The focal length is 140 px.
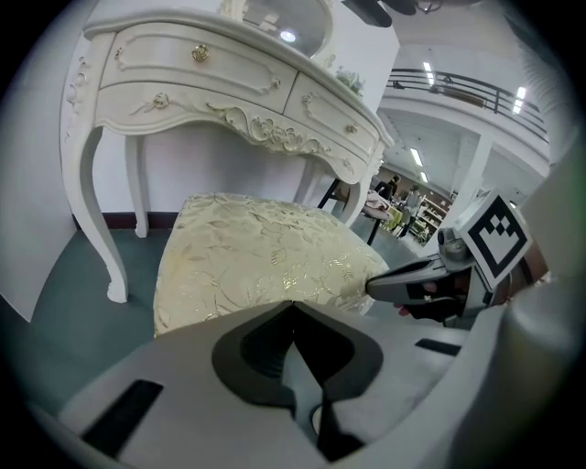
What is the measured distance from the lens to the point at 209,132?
48.1 centimetres

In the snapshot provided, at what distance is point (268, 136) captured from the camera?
0.273m

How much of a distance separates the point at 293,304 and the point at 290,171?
0.860 meters

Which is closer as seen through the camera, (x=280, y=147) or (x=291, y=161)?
(x=280, y=147)

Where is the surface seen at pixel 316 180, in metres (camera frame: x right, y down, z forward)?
(0.146, -0.344, 0.838)

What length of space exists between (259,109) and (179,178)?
1.847ft

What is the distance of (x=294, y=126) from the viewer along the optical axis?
286mm

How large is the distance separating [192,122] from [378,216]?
0.827m

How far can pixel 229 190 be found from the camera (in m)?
0.707

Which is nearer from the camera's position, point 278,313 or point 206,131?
point 278,313

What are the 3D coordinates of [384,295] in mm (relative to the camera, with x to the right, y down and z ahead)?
(112, 75, 144)

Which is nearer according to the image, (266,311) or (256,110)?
(266,311)

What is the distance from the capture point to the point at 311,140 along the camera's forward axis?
1.064 ft

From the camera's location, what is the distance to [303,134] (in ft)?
1.002

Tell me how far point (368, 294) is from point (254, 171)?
768mm

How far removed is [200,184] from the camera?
1.978ft

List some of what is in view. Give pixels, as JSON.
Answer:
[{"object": "stool", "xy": [256, 256]}, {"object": "white carved dressing table", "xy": [229, 82]}]

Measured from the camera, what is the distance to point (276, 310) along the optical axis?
0.090 metres
